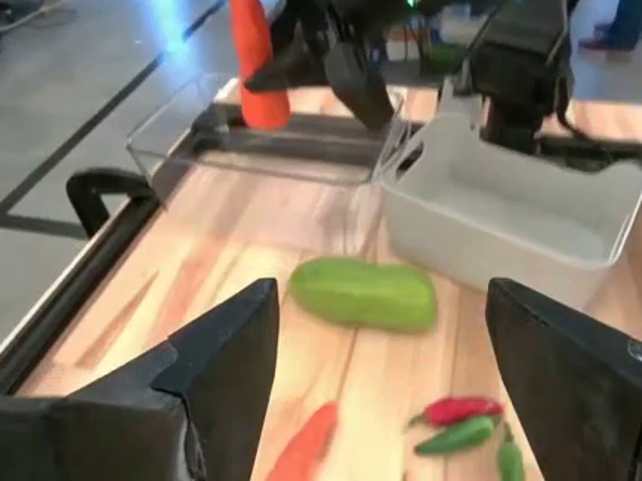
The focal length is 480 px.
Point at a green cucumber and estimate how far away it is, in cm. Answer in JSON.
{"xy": [364, 293], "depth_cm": 37.2}
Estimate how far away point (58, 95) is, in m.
2.474
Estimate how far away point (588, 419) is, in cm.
7.0
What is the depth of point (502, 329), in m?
0.098
